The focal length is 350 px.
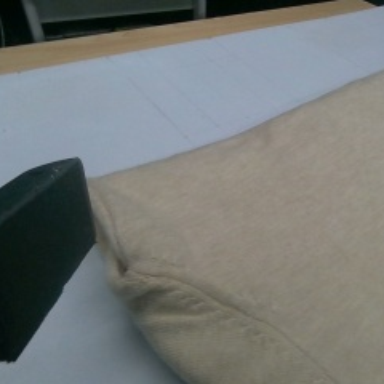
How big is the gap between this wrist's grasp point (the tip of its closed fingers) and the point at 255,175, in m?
0.10

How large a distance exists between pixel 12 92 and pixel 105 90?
0.235ft

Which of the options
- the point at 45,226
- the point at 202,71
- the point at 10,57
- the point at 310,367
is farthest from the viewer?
the point at 10,57

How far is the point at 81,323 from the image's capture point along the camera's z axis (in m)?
0.17

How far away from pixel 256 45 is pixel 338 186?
26.0cm

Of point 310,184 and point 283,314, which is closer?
point 283,314

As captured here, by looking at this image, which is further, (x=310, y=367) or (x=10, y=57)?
(x=10, y=57)

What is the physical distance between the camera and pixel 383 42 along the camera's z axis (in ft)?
1.41

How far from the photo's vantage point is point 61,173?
81 millimetres

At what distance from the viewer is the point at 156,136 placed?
271mm

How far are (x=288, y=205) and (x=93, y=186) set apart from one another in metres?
0.10

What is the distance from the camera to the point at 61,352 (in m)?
0.16

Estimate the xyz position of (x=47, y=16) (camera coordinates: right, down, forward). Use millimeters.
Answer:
(-569, -702, 1494)

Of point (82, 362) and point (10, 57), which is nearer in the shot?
point (82, 362)

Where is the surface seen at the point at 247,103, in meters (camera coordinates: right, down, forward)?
(0.050, -0.080, 0.307)

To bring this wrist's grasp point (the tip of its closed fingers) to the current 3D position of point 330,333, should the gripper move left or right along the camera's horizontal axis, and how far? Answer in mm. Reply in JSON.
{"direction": "right", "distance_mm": 40}

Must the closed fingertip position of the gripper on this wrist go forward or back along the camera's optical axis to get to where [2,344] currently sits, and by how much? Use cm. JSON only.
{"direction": "back", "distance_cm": 4.2}

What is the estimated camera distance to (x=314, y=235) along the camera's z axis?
17.8 centimetres

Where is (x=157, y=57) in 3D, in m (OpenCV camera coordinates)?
(-0.034, -0.139, 0.366)

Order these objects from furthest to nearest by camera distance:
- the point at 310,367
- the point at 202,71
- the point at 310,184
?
the point at 202,71
the point at 310,184
the point at 310,367

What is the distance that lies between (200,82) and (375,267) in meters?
0.24

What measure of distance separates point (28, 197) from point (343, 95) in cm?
25.2

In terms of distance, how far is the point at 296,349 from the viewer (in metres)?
0.14

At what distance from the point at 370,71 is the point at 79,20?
4.947ft

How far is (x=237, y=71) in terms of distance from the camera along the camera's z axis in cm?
35.0

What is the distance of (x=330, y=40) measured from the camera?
0.42 meters

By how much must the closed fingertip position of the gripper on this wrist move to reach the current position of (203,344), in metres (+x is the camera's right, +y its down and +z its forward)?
(-0.017, 0.067, 0.037)
